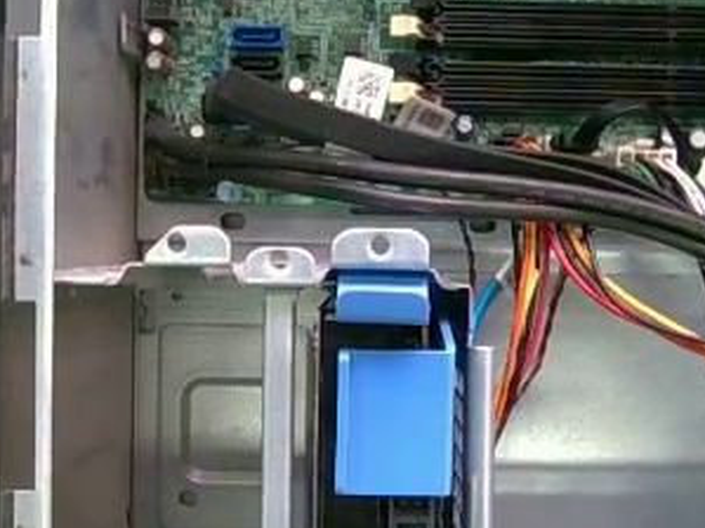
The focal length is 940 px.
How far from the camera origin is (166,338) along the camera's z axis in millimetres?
322

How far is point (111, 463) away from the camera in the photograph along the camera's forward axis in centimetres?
29.3

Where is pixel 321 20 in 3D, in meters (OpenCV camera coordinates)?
(-0.010, -0.080, 0.307)

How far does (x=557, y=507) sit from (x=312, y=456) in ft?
0.581

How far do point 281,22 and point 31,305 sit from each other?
0.175 m

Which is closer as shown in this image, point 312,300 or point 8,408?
point 8,408

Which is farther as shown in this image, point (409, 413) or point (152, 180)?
point (152, 180)

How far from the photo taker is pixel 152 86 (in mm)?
308

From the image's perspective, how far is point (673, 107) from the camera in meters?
0.300

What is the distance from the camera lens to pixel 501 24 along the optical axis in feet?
0.980

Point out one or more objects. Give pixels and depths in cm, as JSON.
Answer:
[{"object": "disk", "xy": [394, 418], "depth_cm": 16.4}]

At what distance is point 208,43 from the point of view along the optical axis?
0.308 m

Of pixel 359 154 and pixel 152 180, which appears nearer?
pixel 359 154

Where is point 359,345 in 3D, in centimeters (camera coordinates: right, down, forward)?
(0.1, 1.5, 16.8)

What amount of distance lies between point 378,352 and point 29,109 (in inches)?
2.84

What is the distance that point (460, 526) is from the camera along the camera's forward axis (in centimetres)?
17.8

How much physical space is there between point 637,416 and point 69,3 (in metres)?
0.226

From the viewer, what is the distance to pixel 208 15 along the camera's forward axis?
1.010 ft
